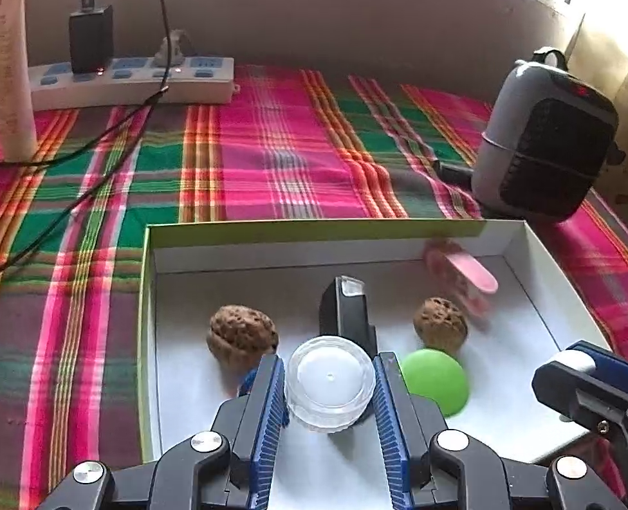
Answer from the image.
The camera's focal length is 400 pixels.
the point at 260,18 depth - 45 cm.
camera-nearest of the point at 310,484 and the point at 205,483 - The point at 205,483.
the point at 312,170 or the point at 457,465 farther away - The point at 312,170.
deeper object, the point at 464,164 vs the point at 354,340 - The point at 464,164.
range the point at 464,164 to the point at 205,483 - 38 cm.
